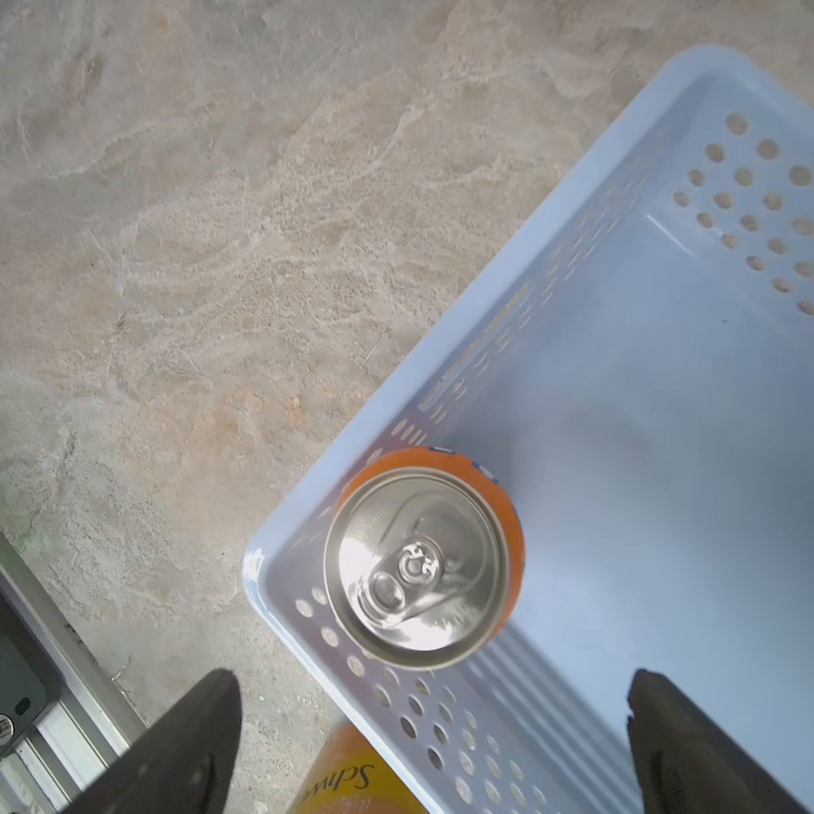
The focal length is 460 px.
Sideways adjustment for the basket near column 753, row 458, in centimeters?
right by 16 centimetres
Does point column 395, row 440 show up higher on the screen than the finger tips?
yes
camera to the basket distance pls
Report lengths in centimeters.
23 centimetres
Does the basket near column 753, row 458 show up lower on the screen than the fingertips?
no
